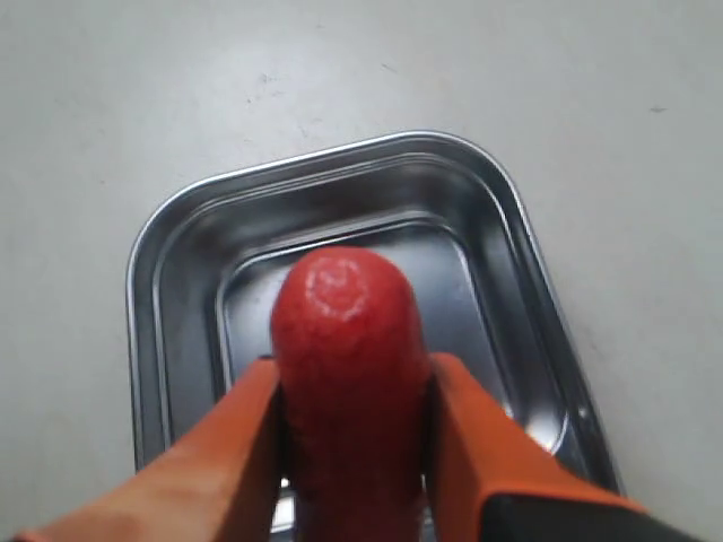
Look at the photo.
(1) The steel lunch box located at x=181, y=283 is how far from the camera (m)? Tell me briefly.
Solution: 0.230 meters from the camera.
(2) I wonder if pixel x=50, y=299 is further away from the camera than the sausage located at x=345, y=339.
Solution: yes
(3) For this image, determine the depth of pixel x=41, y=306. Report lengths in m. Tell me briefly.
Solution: Maybe 0.277 meters.
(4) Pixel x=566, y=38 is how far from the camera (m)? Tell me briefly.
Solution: About 0.295 meters from the camera.
